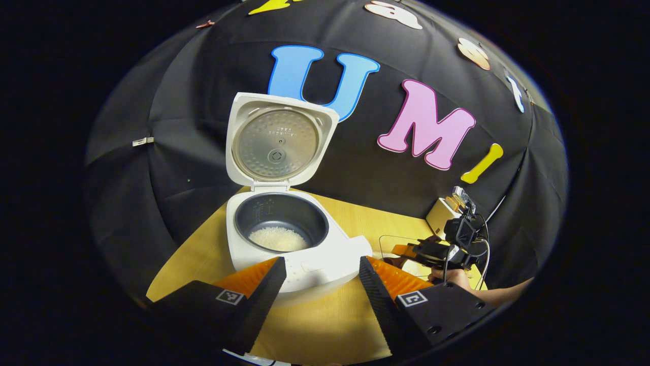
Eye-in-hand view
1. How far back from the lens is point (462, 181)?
It's roughly 56.6 cm from the lens.
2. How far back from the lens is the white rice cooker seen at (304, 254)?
It's roughly 21.5 cm from the lens.
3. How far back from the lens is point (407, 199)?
It's roughly 68.4 cm from the lens.
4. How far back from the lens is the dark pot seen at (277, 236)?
It's roughly 40.4 cm from the lens.
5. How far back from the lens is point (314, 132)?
It's roughly 36.5 cm from the lens.
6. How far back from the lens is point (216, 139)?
It's roughly 51.9 cm from the lens.
